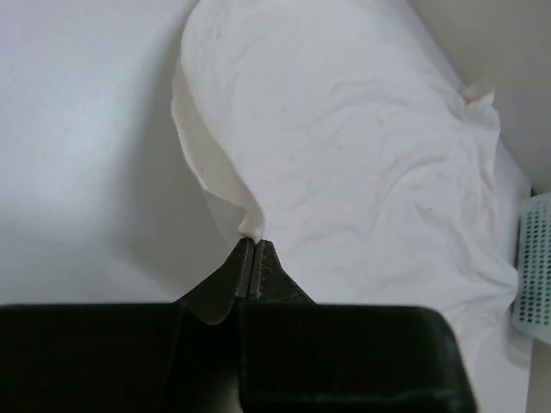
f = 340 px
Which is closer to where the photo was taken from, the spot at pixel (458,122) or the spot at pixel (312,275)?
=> spot at pixel (312,275)
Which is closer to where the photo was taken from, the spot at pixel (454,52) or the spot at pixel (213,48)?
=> spot at pixel (213,48)
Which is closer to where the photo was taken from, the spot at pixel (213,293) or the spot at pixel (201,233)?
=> spot at pixel (213,293)
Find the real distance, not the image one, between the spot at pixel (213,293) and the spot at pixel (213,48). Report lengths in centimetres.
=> 27.3
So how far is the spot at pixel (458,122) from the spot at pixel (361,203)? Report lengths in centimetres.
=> 29.8
